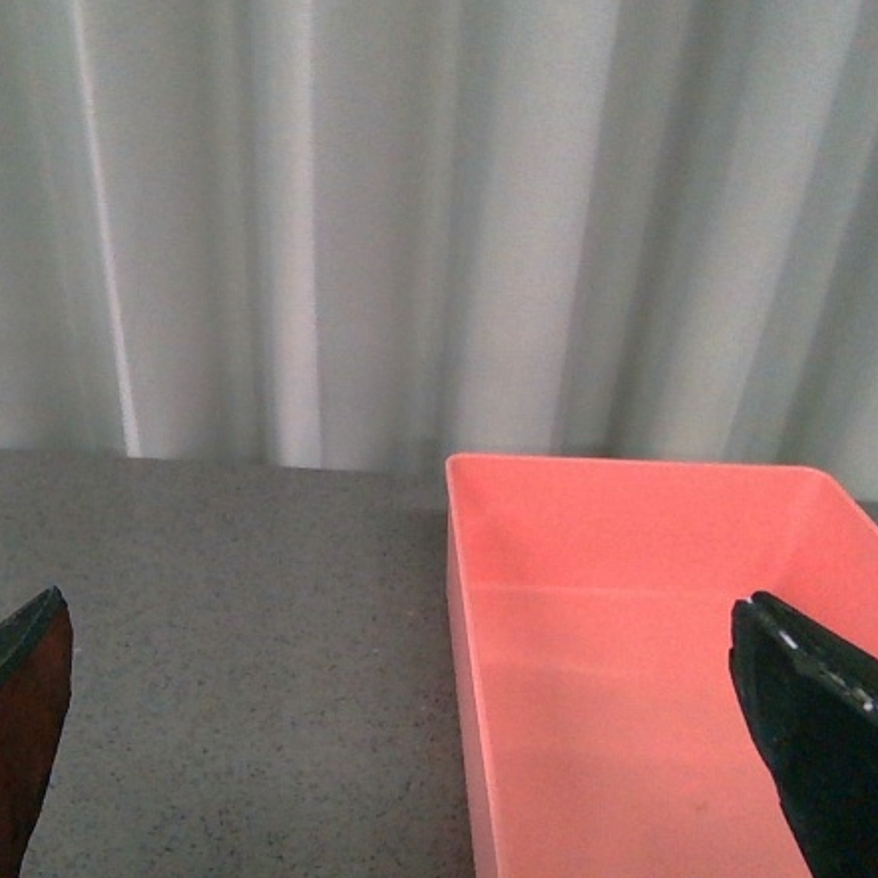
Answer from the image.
Along the direction of approach, how far does the salmon-pink plastic bin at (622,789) lie ahead of the tips? No need to be exact. 0.19 meters
Test item: indicate whether the salmon-pink plastic bin is located left or right of the gripper. Right
Camera frame question: should the TCP go up or down to point at the salmon-pink plastic bin? Down
